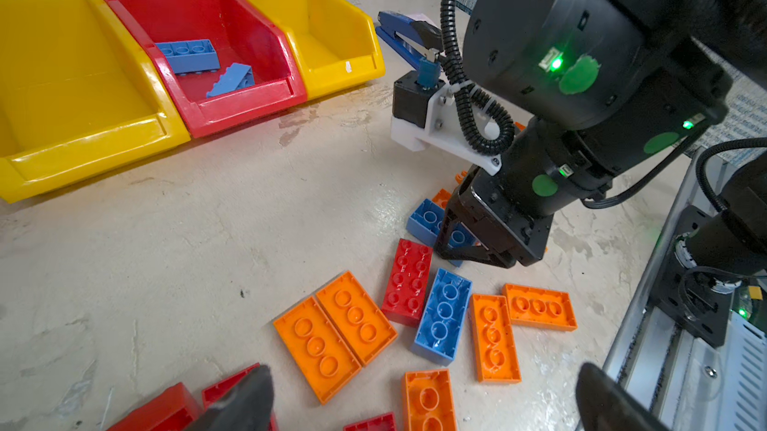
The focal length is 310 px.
Is the gripper to the left or right of the blue brick at (x=436, y=342) in the image?
left
Toward the blue brick at (x=436, y=342), how far does the orange brick at (x=323, y=355) need to go in each camera direction: left/right, up/down, forward/back?
right 8.1 cm, up 0.2 cm, forward 1.5 cm
